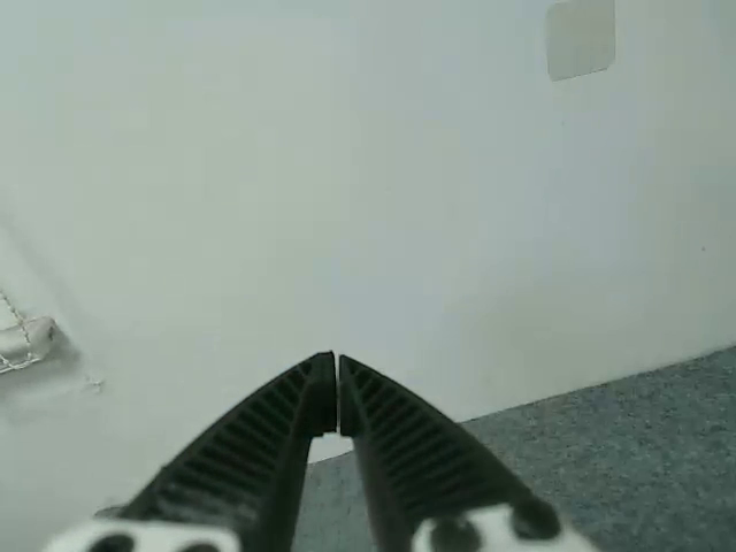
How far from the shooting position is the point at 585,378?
586 millimetres

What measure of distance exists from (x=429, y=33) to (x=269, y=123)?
154 mm

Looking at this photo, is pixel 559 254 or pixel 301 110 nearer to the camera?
pixel 301 110

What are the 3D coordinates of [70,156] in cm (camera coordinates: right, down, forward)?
(-24.9, -10.2, 44.0)

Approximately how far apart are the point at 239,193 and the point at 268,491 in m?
0.411

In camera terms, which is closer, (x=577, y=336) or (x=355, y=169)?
(x=355, y=169)

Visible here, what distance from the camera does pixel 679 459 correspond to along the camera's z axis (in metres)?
0.476

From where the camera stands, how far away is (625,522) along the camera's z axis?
44.1 cm

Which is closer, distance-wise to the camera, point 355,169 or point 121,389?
point 355,169

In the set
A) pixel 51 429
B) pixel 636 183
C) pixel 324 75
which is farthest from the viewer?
pixel 51 429

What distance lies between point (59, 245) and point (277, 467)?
466 mm

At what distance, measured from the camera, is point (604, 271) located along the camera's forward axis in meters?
0.533

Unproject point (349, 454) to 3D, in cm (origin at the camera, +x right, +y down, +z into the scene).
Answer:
(-2.0, 20.7, 60.6)

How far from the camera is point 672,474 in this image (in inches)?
18.30

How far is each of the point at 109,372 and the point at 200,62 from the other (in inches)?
12.68

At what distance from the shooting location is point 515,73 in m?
0.454

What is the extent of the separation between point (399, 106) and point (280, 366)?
0.289m

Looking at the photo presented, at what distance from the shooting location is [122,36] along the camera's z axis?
407 millimetres

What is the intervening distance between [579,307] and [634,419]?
124mm

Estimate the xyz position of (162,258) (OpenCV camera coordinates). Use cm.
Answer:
(-19.0, -1.8, 48.7)

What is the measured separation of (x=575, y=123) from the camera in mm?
475

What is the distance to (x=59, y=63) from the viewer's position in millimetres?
410

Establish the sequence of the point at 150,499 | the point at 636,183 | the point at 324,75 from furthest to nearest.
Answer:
the point at 636,183 > the point at 324,75 > the point at 150,499
